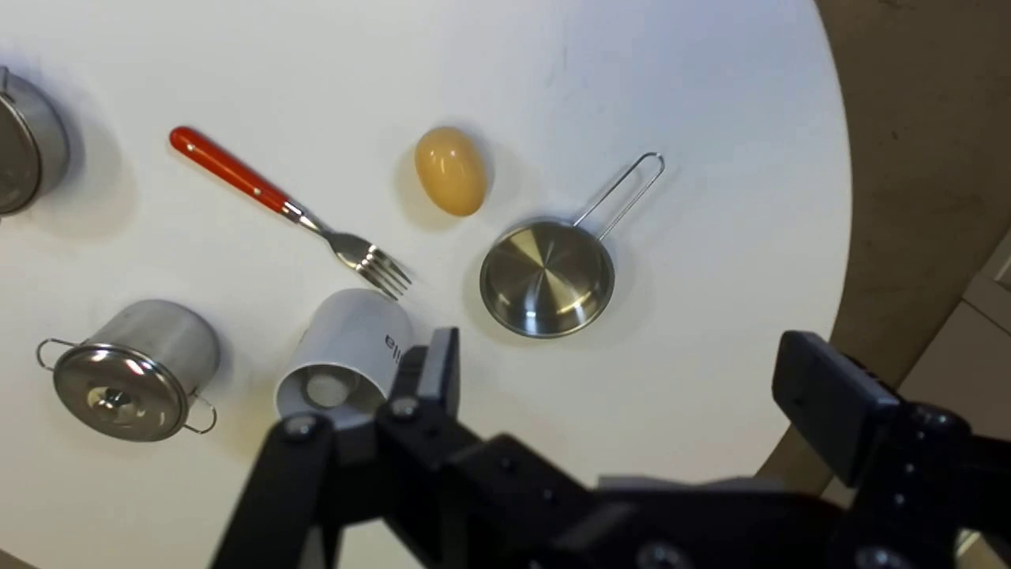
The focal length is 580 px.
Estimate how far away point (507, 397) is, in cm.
51.2
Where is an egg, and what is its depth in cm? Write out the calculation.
Position in the image: (452, 172)
Edges: (431, 129), (473, 213)
Size in the image = √((473 − 431)² + (213 − 129)²) = 94 px
Physical size ≈ 6.1 cm
Distance from the camera = focal length × physical size ÷ size in the image = 580 × 6.1 ÷ 94 = 37.6 cm
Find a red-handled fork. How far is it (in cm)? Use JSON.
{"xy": [236, 174], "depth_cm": 40.5}
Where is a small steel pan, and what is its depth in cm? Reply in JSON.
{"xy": [546, 279], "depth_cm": 42.7}
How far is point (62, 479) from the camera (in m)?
0.56
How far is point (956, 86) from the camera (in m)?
0.98
